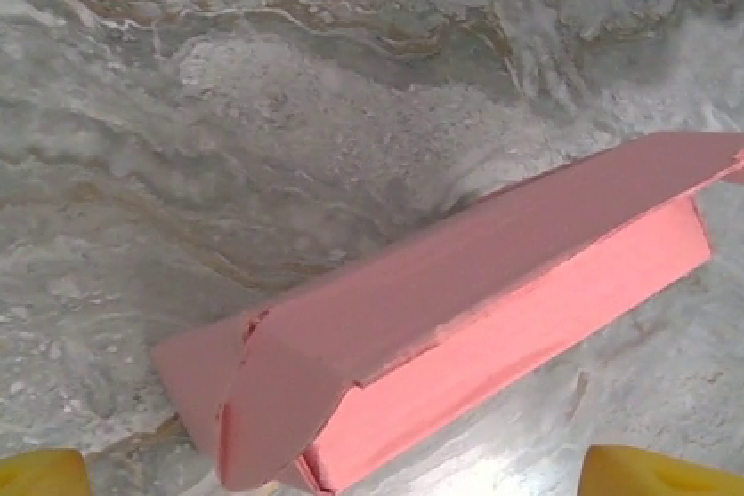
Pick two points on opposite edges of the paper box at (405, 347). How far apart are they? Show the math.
Physical size ~ 17.6 cm
Edges: (194, 442), (699, 216)
Size in the image = sqrt((699 - 194)**2 + (442 - 216)**2) = 553 px
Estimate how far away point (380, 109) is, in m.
0.303
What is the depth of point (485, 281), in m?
0.145
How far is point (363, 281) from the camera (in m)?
0.164
